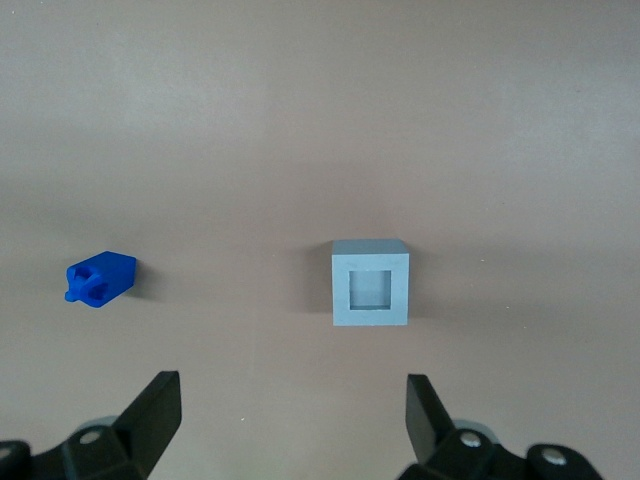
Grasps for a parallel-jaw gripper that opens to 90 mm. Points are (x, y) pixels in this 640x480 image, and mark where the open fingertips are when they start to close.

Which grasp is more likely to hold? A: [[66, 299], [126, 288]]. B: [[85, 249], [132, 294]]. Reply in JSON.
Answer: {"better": "A", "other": "slips"}

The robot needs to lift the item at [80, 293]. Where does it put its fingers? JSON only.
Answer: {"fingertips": [[87, 311], [103, 249]]}

